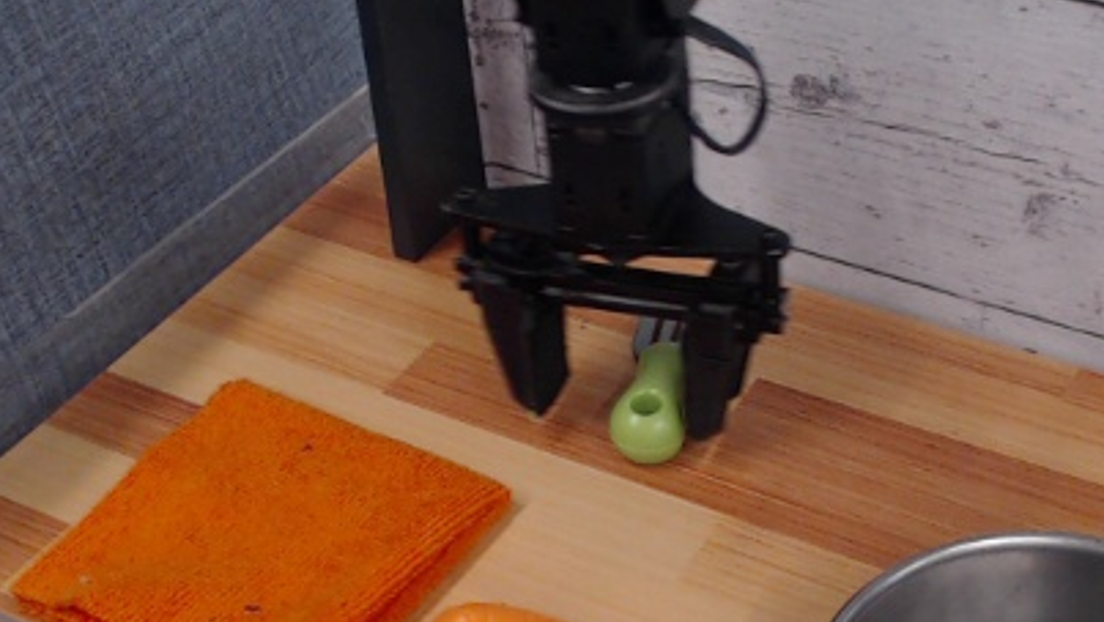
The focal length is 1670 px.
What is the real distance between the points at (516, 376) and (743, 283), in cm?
8.0
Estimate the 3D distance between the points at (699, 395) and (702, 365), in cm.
1.2
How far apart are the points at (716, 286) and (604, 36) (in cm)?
7.9
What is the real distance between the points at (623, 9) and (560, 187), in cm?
5.8
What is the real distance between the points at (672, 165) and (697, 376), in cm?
6.0
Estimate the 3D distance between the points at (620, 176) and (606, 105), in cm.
2.5
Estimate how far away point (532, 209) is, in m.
0.48
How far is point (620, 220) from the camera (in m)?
0.46
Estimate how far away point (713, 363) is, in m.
0.48
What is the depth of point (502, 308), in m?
0.49
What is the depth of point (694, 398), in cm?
49.3
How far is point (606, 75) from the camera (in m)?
0.43
